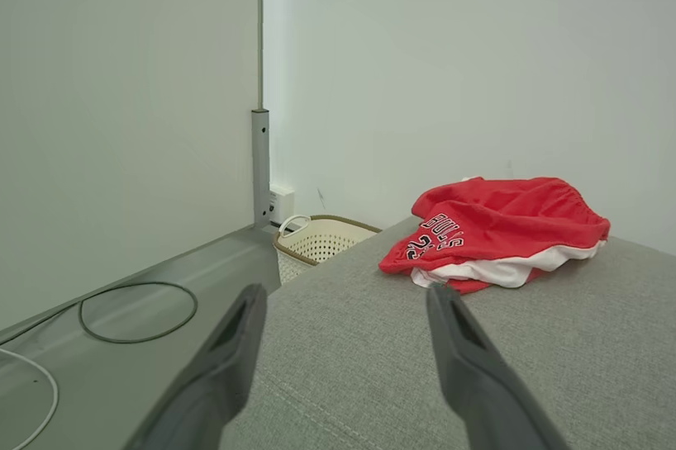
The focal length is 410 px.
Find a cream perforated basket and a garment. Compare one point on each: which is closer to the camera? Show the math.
Cream perforated basket: at (328, 233), depth ≈ 98.7 cm
Garment: at (504, 229), depth ≈ 38.4 cm
Depths: 38.4 < 98.7
Closer: garment
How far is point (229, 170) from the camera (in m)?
0.929
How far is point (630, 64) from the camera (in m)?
0.580
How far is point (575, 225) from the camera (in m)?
0.367
